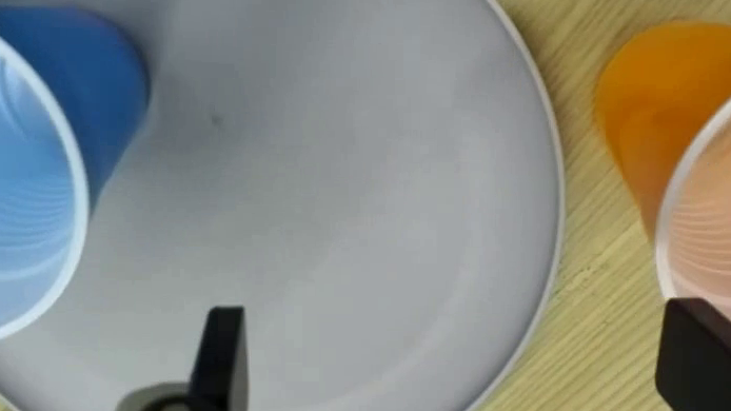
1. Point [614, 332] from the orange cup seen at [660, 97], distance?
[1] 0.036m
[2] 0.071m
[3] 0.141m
[3] 0.141m
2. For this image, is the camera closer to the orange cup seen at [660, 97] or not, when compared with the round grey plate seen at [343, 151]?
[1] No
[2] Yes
[2] Yes
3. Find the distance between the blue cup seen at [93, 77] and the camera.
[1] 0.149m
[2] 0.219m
[2] 0.219m
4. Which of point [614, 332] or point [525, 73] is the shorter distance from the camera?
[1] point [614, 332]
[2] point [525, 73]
[2] point [525, 73]
